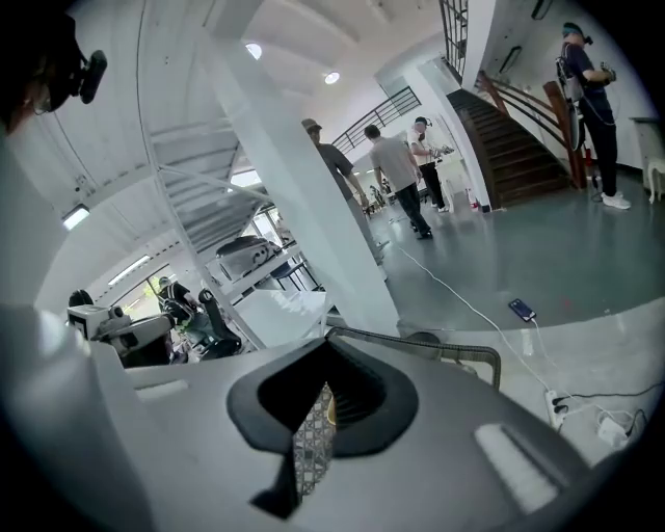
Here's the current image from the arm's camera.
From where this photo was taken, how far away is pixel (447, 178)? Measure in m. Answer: Measured from the camera, pixel (447, 178) is 1.851 m away.
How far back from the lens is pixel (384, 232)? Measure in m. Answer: Pixel (384, 232) sits 2.798 m from the camera.
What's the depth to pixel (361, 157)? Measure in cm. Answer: Along the camera's viewing axis, pixel (361, 157) is 481.0 cm out.
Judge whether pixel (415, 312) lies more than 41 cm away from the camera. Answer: Yes.
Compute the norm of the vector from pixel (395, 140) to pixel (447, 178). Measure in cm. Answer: The segment joining pixel (395, 140) and pixel (447, 178) has a length of 102.3 cm.
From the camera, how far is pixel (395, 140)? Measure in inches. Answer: From the lens, pixel (395, 140) is about 60.4 in away.
